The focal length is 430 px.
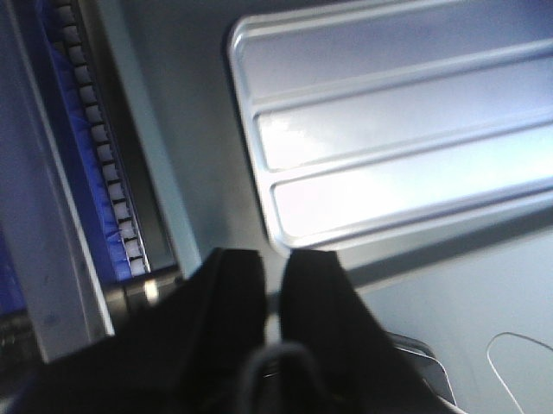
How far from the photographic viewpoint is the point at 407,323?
1090mm

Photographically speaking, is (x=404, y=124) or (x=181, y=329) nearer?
(x=181, y=329)

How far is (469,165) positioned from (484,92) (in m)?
0.042

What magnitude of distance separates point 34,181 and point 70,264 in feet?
0.139

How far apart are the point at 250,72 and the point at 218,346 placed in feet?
0.533

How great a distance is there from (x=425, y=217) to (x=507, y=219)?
0.047 metres

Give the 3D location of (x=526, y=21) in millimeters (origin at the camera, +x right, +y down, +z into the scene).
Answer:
(144, -92, 240)

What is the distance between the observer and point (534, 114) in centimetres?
23.6

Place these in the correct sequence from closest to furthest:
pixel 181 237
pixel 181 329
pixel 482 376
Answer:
pixel 181 329 < pixel 181 237 < pixel 482 376

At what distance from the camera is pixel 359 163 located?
0.219 m

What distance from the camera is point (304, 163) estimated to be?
0.216 metres

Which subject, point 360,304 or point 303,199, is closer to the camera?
point 360,304

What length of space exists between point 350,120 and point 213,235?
0.091 metres

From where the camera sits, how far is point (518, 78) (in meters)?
0.238

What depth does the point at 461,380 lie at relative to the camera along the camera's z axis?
1.126m

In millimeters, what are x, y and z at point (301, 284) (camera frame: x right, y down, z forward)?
(8, 22, 96)

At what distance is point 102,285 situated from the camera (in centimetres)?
21.0

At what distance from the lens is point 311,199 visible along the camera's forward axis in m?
0.213

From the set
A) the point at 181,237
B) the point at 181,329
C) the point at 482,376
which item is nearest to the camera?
the point at 181,329

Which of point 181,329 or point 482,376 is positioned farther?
point 482,376

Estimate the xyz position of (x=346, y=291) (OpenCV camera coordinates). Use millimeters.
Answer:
(17, 22, 93)

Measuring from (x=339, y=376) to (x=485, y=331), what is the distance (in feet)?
4.049

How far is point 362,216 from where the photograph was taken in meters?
0.217
